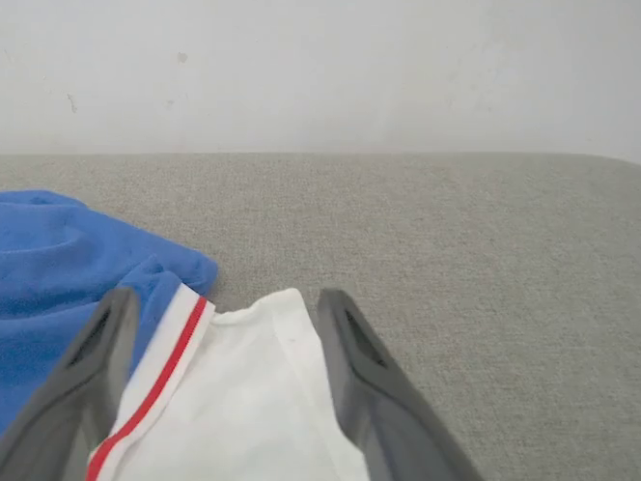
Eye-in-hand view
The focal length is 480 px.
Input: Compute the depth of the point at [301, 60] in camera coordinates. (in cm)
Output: 49.0 centimeters.
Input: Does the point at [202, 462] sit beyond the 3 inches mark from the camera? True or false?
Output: True.
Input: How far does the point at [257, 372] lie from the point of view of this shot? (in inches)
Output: 8.4 inches.
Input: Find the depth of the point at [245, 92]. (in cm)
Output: 50.2 centimeters.
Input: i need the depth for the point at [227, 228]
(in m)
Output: 0.305 meters.
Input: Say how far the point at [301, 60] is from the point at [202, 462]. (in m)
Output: 0.411 meters.
